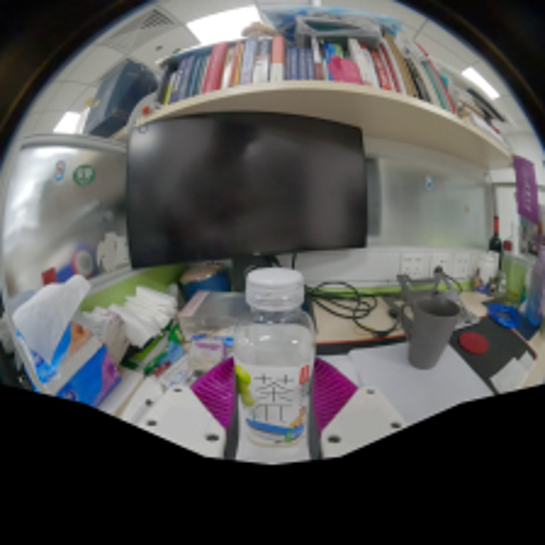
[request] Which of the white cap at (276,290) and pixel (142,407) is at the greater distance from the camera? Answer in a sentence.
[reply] Pixel (142,407) is the more distant one.
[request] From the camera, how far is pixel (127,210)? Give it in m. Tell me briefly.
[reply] Approximately 0.35 m.
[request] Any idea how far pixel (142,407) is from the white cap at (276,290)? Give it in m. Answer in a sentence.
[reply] It's about 0.27 m.
